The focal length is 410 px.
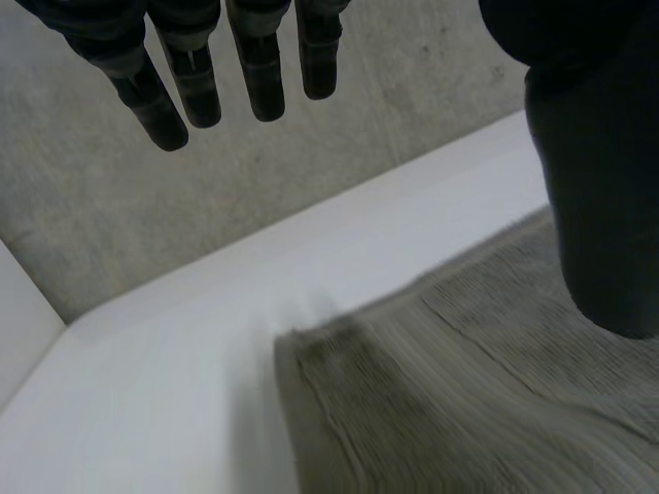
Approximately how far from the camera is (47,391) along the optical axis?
389mm

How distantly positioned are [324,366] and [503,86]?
61.8 centimetres

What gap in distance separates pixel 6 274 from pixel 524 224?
1.988ft

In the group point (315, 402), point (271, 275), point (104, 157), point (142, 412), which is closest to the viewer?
point (315, 402)

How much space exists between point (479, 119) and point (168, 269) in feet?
1.84

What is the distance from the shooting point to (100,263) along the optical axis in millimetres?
588

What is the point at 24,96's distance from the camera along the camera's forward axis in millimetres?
509

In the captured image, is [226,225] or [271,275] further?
[226,225]

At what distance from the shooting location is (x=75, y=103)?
52.5cm

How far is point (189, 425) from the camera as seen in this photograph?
0.812ft

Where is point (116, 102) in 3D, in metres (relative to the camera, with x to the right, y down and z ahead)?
(-0.286, -0.198, 0.537)

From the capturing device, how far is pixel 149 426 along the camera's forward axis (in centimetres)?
26.4

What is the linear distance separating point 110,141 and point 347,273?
1.318 ft

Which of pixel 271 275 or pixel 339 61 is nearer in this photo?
pixel 271 275

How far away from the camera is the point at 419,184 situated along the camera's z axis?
1.740 ft

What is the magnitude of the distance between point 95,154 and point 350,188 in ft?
1.21

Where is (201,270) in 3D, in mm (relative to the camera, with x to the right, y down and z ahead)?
(-179, 27, 559)

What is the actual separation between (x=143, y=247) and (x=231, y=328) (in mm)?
322

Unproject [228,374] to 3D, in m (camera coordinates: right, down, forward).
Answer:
(-0.072, 0.088, 0.285)

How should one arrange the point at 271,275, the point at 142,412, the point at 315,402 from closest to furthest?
the point at 315,402 < the point at 142,412 < the point at 271,275

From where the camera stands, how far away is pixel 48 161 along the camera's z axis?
536 mm

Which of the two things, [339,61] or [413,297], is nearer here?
[413,297]

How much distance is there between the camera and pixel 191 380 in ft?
0.97
